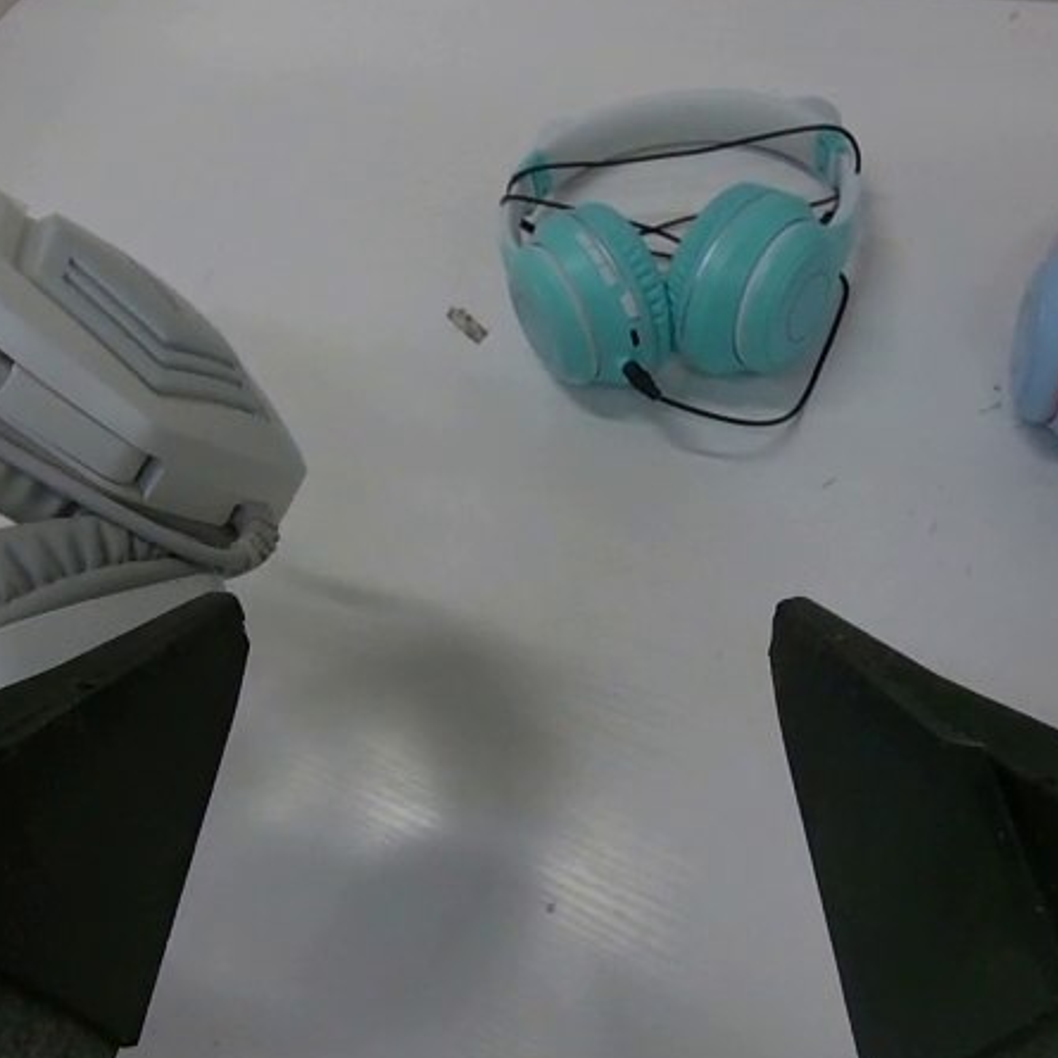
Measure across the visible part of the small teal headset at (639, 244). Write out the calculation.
Real size: about 16.5 cm
Edges: (504, 265), (859, 212)
Apparent size = sqrt((859 - 504)^2 + (265 - 212)^2) = 359 px
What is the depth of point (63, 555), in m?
0.192
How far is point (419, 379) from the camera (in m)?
0.482
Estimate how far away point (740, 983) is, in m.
0.317
